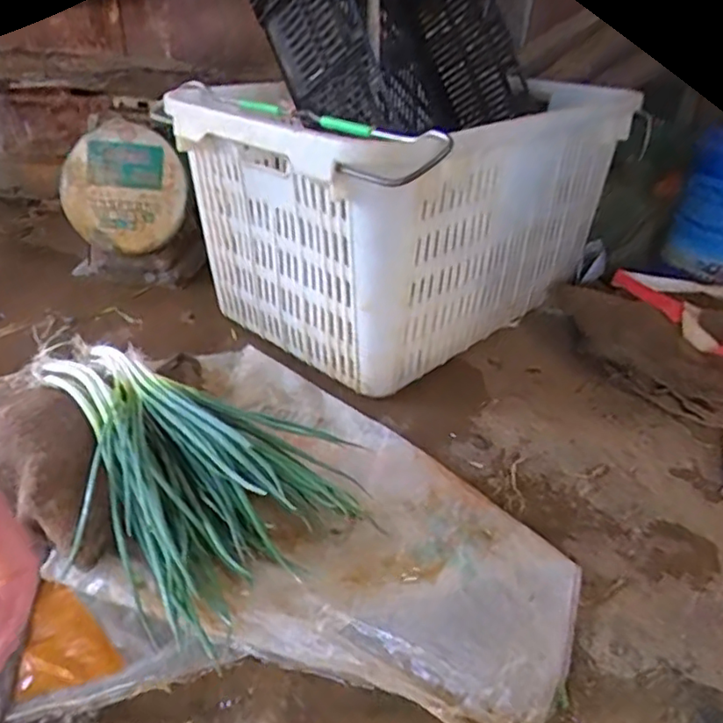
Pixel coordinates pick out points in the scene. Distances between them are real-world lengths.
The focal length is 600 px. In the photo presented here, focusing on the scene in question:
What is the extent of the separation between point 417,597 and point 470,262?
0.49m

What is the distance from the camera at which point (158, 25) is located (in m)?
1.45

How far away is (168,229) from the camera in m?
1.20

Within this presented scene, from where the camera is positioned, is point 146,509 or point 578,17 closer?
point 146,509

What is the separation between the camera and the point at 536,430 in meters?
0.88

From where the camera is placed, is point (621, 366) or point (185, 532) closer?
point (185, 532)

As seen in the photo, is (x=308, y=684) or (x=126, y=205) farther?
(x=126, y=205)

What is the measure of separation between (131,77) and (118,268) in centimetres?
56.4

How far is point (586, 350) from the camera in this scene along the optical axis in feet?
3.30

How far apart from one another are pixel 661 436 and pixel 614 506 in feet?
0.56

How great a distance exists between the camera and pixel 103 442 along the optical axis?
0.68m

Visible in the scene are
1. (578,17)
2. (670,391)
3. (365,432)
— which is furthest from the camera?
(578,17)

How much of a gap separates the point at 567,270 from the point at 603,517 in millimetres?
587

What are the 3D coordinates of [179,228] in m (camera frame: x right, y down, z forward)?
(-0.378, -0.276, 1.247)

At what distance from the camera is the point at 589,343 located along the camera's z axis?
39.62 inches

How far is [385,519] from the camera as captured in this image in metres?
0.68

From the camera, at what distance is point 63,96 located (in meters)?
1.55

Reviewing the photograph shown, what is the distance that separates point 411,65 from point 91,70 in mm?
812

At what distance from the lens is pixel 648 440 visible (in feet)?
2.76

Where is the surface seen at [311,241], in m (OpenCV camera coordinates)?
(-0.067, -0.162, 0.812)

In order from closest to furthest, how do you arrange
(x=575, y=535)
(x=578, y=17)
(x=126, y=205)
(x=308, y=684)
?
1. (x=308, y=684)
2. (x=575, y=535)
3. (x=126, y=205)
4. (x=578, y=17)

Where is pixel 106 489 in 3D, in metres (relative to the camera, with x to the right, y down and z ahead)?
(-0.274, 0.137, 0.644)

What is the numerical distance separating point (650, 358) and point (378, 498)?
50.9 cm
